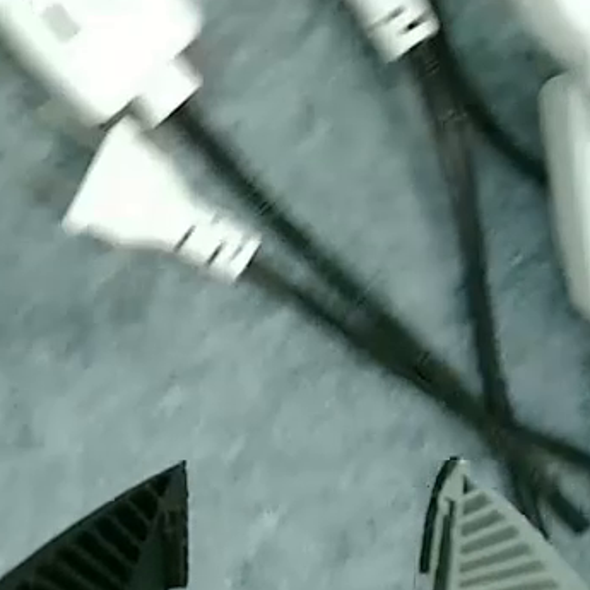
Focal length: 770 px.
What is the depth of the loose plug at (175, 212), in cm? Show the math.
Physical span ≈ 4.0 cm
Opposite edges: (87, 168), (256, 252)
Apparent span = √((256 − 87)² + (252 − 168)²) = 189 px
Depth = focal length × physical span / apparent span = 770 × 4.0 / 189 = 16.3 cm
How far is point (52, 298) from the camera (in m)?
0.176
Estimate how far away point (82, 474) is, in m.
0.191
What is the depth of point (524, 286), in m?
0.169
